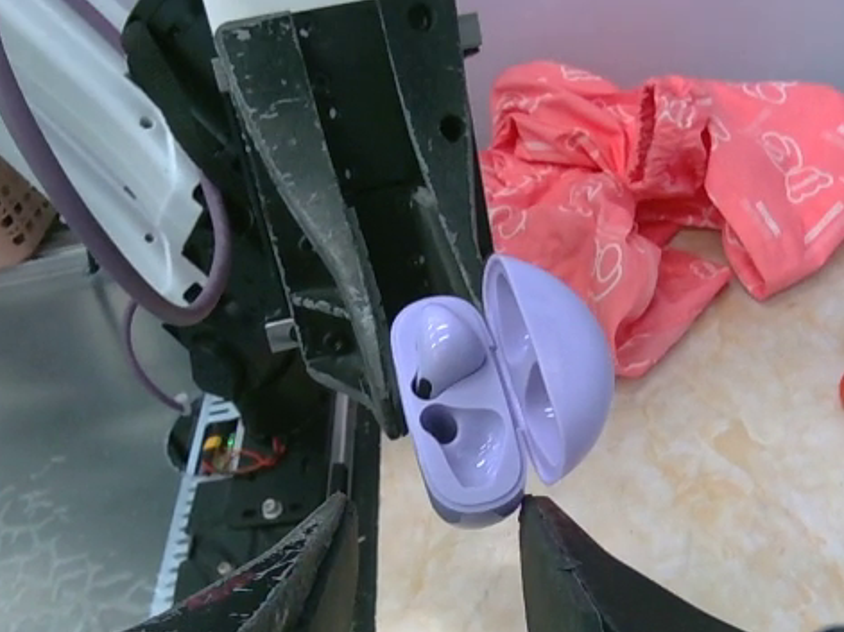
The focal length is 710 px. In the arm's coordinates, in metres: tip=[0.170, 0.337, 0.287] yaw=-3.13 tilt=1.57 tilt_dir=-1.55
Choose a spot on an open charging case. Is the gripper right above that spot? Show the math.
Open charging case: at (479, 462)
Going straight down, the gripper lands at: (442, 509)
Gap right in the image ≈ 0.010 m
Gap up in the image ≈ 0.001 m
Image right, in the arm's axes = (cos(yaw), sin(yaw)) = (cos(-3.13), sin(-3.13)) = (-1.000, -0.012)
Image up, in the arm's axes = (-sin(yaw), cos(yaw)) = (0.012, -1.000)
Move = gap right × image right + gap up × image up = 0.010 × (-1.000, -0.012) + 0.001 × (0.012, -1.000) = (-0.010, -0.001) m
Goal = tip + move = (0.170, 0.337) + (-0.010, -0.001) = (0.160, 0.336) m
Distance to move = √((-0.010)² + (-0.001)²) = 0.010 m
Lined up (within 0.02 m)? 0.010 < 0.02, so yes
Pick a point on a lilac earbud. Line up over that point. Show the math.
Lilac earbud: at (436, 346)
Going straight down, the gripper lands at: (442, 509)
Gap right in the image ≈ 0.004 m
Gap up in the image ≈ 0.019 m
Image right, in the arm's axes = (cos(yaw), sin(yaw)) = (cos(-3.13), sin(-3.13)) = (-1.000, -0.012)
Image up, in the arm's axes = (-sin(yaw), cos(yaw)) = (0.012, -1.000)
Move = gap right × image right + gap up × image up = 0.004 × (-1.000, -0.012) + 0.019 × (0.012, -1.000) = (-0.004, -0.019) m
Goal = tip + move = (0.170, 0.337) + (-0.004, -0.019) = (0.166, 0.318) m
Distance to move = √((-0.004)² + (-0.019)²) = 0.019 m
Lined up before the move (within 0.02 m)? 0.019 < 0.02, so yes
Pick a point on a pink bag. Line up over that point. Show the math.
Pink bag: at (676, 140)
Going straight down, the gripper lands at: (442, 509)
Gap right in the image ≈ 0.130 m
Gap up in the image ≈ 0.374 m
Image right, in the arm's axes = (cos(yaw), sin(yaw)) = (cos(-3.13), sin(-3.13)) = (-1.000, -0.012)
Image up, in the arm's axes = (-sin(yaw), cos(yaw)) = (0.012, -1.000)
Move = gap right × image right + gap up × image up = 0.130 × (-1.000, -0.012) + 0.374 × (0.012, -1.000) = (-0.126, -0.376) m
Goal = tip + move = (0.170, 0.337) + (-0.126, -0.376) = (0.044, -0.039) m
Distance to move = √((-0.126)² + (-0.376)²) = 0.397 m
Lined up before the move (within 0.02 m)? 0.397 ≥ 0.02, so no
